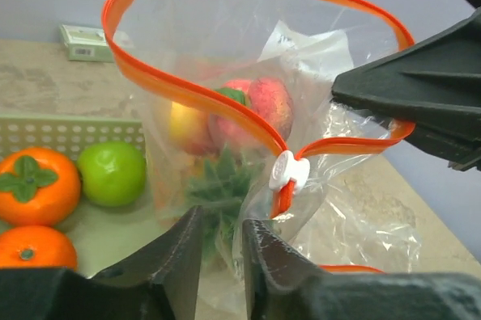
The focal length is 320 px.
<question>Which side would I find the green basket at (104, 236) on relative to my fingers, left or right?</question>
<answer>left</answer>
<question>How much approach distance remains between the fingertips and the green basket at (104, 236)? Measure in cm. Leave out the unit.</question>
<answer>9.2</answer>
